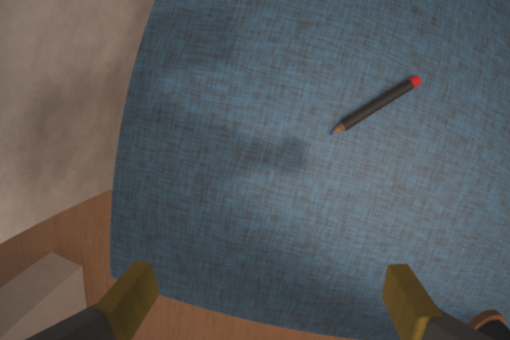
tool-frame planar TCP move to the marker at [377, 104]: right: 10.1 centimetres, up: 7.5 centimetres
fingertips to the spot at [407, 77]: 28.1 centimetres
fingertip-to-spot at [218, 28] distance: 28.0 centimetres
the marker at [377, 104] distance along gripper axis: 20.4 centimetres
